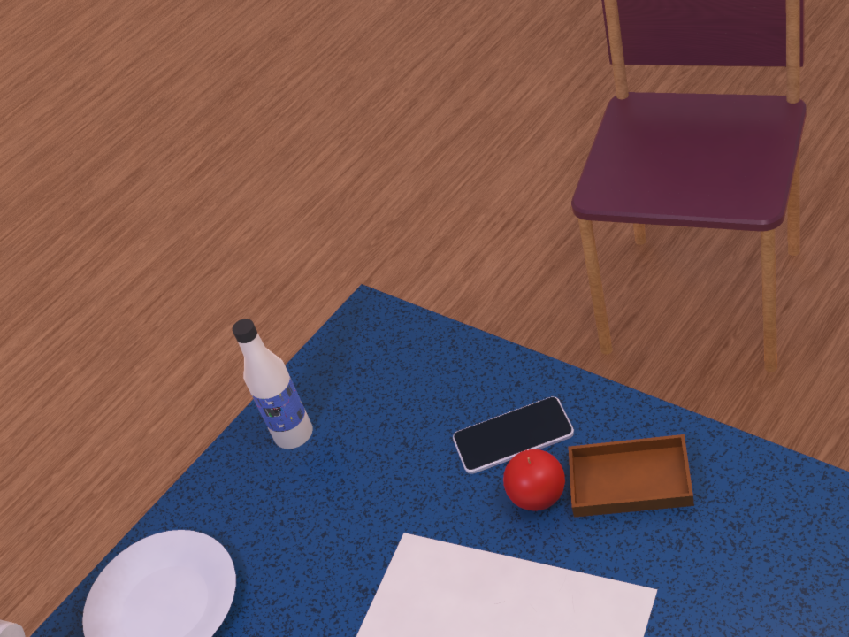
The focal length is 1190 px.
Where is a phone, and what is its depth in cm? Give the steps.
Location: (512, 434)
Endpoints: (459, 454), (566, 415)
Span in pixels = sqrt((566 - 459)^2 + (454 - 415)^2) = 114 px
Real span: about 15.9 cm
Distance = focal length * real span / span in pixels = 1190 * 15.9 / 114 = 166.0 cm
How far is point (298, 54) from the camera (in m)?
4.076
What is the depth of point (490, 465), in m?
1.639
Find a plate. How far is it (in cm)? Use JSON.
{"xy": [163, 588], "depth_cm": 161.9}
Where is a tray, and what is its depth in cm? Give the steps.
Location: (630, 476)
Endpoints: (571, 482), (689, 470)
Span in pixels = sqrt((689 - 571)^2 + (482 - 470)^2) = 119 px
Real span: about 15.6 cm
Distance = focal length * real span / span in pixels = 1190 * 15.6 / 119 = 156.0 cm
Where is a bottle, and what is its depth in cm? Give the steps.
Location: (272, 389)
Endpoints: (250, 392), (288, 373)
Span in pixels = sqrt((288 - 250)^2 + (392 - 373)^2) = 42 px
Real span: about 5.9 cm
Distance = focal length * real span / span in pixels = 1190 * 5.9 / 42 = 167.2 cm
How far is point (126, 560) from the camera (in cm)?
164.7
